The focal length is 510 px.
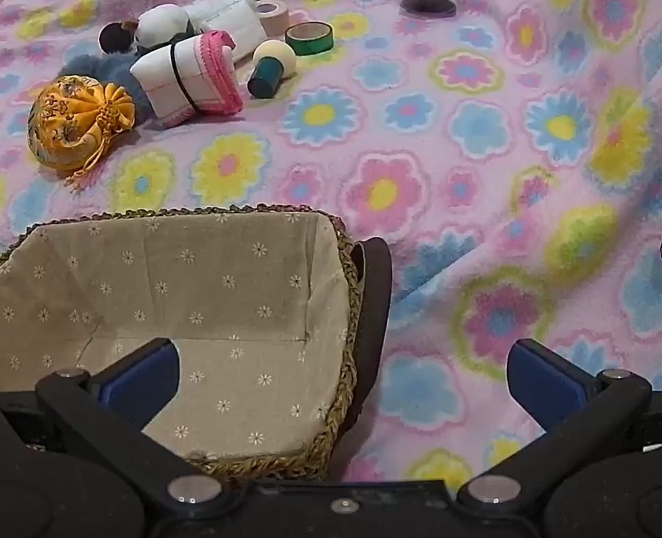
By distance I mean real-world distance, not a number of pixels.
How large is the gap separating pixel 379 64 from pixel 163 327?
0.295 m

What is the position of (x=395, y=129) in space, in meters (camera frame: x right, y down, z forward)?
(0.048, -0.103, 0.369)

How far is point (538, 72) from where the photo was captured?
0.404 metres

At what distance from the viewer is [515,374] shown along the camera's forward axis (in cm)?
12.5

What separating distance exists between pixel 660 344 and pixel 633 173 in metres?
0.109

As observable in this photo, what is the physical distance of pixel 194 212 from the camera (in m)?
0.334

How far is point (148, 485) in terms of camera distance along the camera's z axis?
59 mm

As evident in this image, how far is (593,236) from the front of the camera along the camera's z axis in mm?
272

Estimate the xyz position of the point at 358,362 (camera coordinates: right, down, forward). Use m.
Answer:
(0.012, 0.041, 0.223)

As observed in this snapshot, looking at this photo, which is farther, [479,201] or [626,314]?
[479,201]

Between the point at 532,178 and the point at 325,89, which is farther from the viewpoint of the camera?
the point at 325,89

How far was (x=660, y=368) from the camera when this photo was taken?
0.270 metres

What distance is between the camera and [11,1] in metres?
0.537

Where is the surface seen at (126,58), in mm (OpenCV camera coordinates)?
(-192, -190, 418)

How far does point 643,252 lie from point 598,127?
0.333ft

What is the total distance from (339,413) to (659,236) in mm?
216

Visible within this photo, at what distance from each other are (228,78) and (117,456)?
0.341 m

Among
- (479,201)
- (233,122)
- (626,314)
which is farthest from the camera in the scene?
(233,122)

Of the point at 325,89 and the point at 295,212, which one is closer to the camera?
the point at 295,212

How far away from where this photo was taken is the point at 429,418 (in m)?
0.294

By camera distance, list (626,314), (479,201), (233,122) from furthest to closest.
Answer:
(233,122)
(479,201)
(626,314)

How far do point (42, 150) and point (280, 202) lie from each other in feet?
0.637

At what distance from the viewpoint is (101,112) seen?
34.7cm
